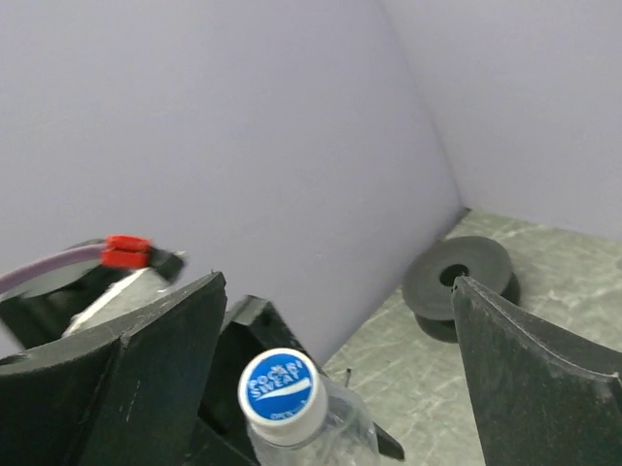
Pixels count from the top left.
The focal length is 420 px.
The distance from the fingertips to the blue-topped cap near (282, 383) is 43 millimeters.
